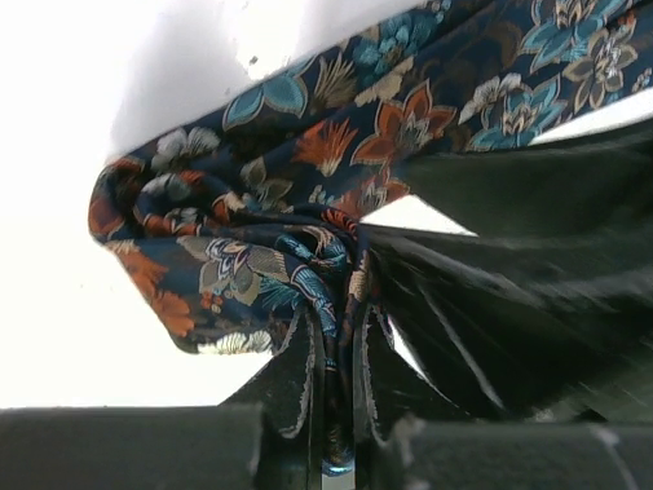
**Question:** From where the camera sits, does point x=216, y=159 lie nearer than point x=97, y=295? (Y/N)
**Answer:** Y

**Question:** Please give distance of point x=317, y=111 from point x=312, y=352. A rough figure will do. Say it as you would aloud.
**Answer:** ninety millimetres

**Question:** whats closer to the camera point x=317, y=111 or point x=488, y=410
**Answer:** point x=488, y=410

